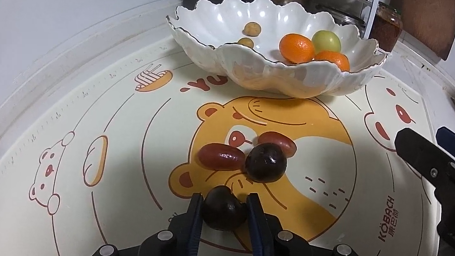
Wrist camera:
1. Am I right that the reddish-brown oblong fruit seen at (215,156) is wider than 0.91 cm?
Yes.
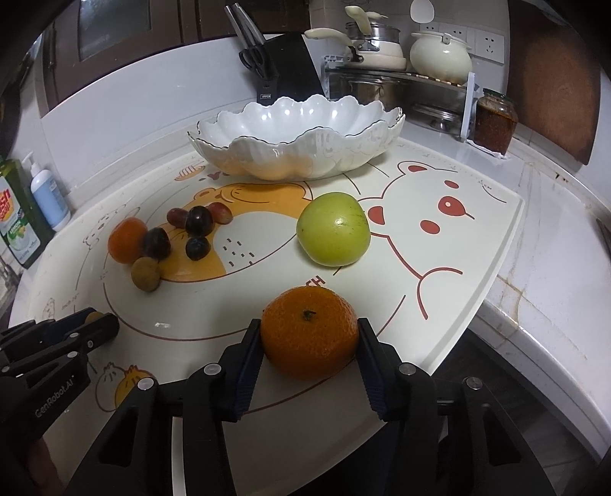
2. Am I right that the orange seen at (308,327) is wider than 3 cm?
Yes.
